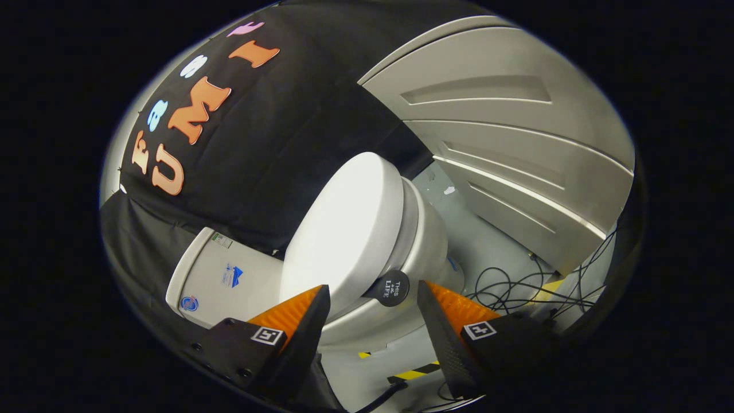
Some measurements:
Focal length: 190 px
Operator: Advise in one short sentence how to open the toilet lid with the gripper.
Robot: Lift the lid gently by its front edge and swing it up towards the tank.
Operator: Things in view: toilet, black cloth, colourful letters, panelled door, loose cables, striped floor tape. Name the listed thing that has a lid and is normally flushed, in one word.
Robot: Toilet
Operator: i need the depth for the pale grey panelled door @ (504, 132)
[m]
Robot: around 0.156 m
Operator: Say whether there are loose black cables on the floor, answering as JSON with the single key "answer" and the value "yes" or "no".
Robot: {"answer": "yes"}
Operator: Is the separation between the floor @ (487, 235) and the camera under 0.22 m? Answer yes or no.
Robot: no
